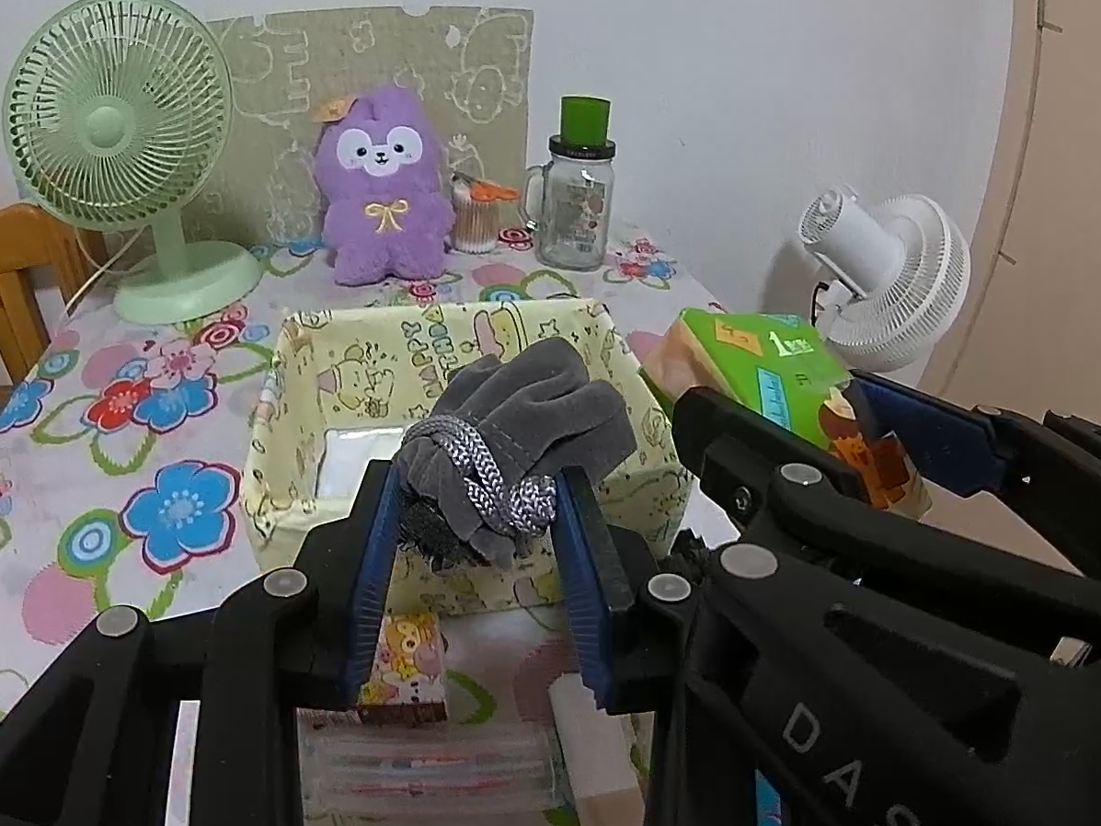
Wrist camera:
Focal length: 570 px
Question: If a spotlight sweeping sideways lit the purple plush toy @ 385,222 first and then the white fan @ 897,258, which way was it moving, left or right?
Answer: right

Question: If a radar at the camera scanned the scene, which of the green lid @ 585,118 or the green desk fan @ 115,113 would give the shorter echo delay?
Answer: the green desk fan

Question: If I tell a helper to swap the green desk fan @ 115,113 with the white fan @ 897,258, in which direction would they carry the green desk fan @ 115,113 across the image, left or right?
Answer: right

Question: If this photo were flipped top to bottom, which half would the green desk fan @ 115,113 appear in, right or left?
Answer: left

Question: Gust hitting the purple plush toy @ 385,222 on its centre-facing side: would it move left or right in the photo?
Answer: left

